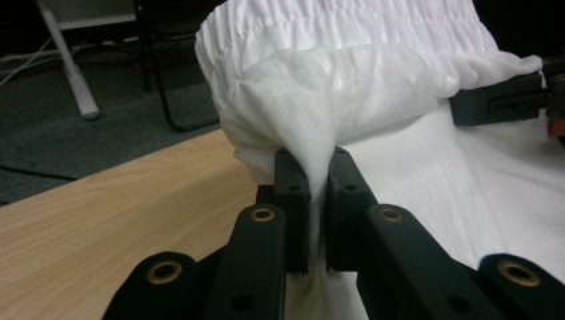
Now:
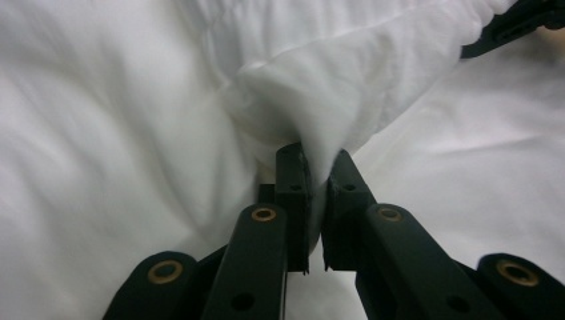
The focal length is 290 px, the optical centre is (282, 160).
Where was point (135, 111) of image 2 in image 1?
out of view
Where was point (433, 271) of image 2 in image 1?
on the gripper
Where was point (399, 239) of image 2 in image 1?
on the gripper
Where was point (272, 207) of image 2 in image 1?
on the gripper
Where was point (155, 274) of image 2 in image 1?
on the gripper
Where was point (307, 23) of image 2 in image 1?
out of view
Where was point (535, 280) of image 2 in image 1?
on the gripper
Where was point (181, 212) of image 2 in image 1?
out of view
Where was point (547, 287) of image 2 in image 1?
on the gripper
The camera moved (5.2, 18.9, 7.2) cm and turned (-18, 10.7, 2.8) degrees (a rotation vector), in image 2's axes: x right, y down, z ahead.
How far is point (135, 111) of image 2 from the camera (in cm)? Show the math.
In image 1: out of view, so can't triangulate
Depth ≈ 11.5 cm
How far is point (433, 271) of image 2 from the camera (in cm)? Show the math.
In image 1: it moves with the camera, so can't triangulate
Depth ≈ 5.3 cm
